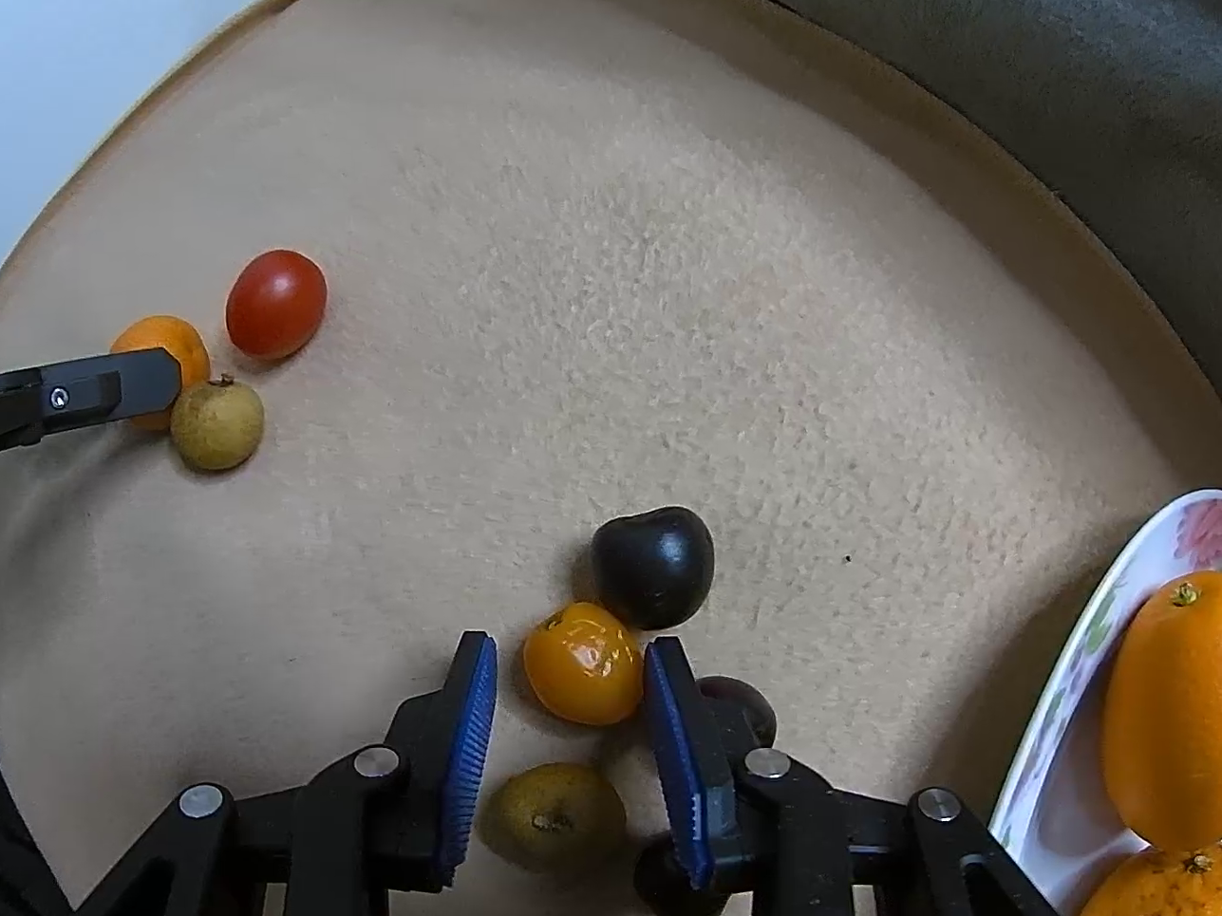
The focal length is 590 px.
Before I pick it up, is the small orange fruit at pixel (583, 665) wider than 1 centimetre? Answer yes or no. yes
I want the one farther from the camera, the small orange fruit at pixel (583, 665) or the tomato at pixel (276, 301). tomato
